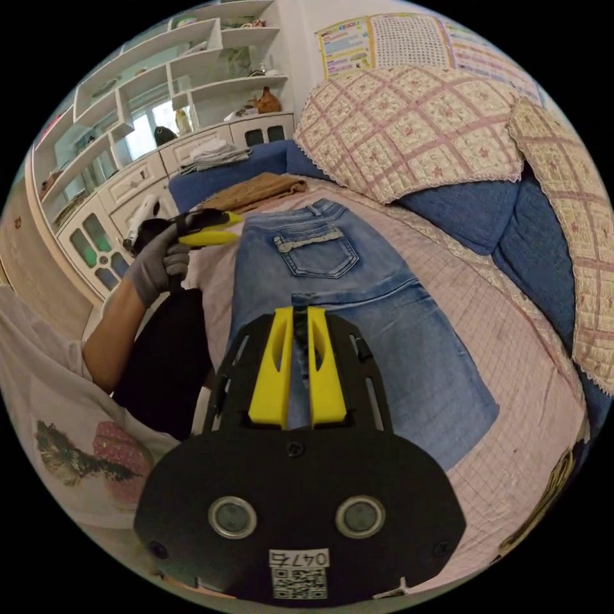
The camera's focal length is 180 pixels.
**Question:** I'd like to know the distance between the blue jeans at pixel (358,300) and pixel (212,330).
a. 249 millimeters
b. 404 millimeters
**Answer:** a.

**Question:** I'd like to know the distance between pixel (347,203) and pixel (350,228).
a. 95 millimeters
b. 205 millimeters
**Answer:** b.

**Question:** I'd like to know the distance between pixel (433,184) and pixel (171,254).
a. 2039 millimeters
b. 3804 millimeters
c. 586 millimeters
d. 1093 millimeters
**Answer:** c.

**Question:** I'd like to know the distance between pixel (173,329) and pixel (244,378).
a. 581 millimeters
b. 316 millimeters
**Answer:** b.

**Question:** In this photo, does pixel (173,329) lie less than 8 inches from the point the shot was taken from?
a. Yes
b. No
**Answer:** b.

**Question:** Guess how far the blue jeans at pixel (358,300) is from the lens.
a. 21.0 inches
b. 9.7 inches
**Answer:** b.

